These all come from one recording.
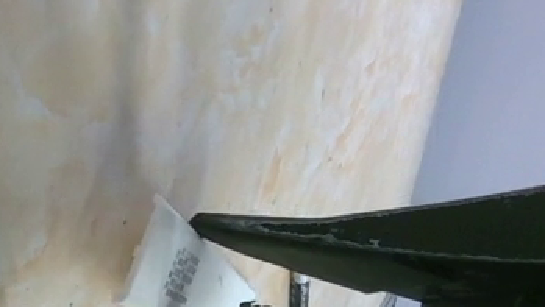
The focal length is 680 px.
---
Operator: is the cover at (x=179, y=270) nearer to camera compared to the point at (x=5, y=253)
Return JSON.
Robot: {"result": false}
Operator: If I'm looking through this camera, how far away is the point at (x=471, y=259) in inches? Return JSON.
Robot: {"result_in": 6.4}
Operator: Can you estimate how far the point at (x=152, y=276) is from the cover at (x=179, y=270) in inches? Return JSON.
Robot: {"result_in": 0.7}
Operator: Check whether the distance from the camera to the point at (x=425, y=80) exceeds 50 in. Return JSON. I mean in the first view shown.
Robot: {"result": false}
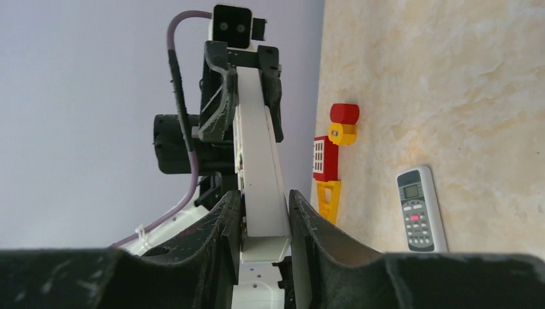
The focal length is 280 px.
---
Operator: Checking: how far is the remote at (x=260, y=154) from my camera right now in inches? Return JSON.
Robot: {"result_in": 6.0}
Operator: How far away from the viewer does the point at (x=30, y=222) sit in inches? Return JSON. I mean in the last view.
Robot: {"result_in": 25.8}
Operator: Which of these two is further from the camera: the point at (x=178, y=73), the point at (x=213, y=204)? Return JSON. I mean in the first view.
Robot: {"result": "point at (x=213, y=204)"}
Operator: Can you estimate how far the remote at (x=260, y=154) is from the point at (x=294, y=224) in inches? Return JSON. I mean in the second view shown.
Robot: {"result_in": 2.0}
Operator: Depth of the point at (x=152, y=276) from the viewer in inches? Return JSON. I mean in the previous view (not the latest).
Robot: {"result_in": 8.0}
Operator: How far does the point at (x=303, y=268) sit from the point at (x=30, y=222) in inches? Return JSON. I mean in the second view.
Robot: {"result_in": 32.9}
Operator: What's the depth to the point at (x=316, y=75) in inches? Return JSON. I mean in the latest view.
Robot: {"result_in": 30.8}
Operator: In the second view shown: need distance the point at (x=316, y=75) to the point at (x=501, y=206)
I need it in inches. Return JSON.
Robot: {"result_in": 23.2}
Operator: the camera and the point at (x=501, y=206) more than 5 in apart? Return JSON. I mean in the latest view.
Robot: {"result": true}
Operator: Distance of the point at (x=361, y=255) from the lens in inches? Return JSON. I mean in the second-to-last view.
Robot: {"result_in": 7.0}
